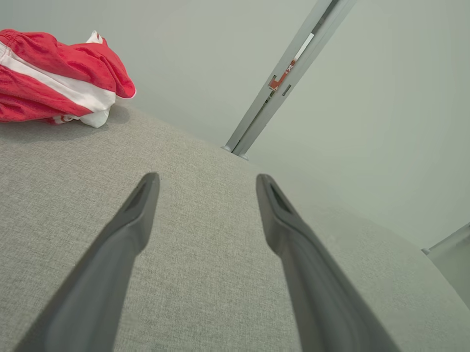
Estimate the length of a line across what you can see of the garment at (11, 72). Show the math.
Real span: about 8.9 cm
Edges: (10, 121), (12, 30)
Apparent span = sqrt((12 - 10)^2 + (121 - 30)^2) = 91 px
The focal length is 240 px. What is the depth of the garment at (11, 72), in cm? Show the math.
Depth = focal length * real span / apparent span = 240 * 8.9 / 91 = 23.5 cm
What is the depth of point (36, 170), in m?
0.236
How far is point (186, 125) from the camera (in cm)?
76.6
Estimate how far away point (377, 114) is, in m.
0.703
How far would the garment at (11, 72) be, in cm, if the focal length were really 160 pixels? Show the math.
Depth = focal length * real span / apparent span = 160 * 8.9 / 91 = 15.6 cm
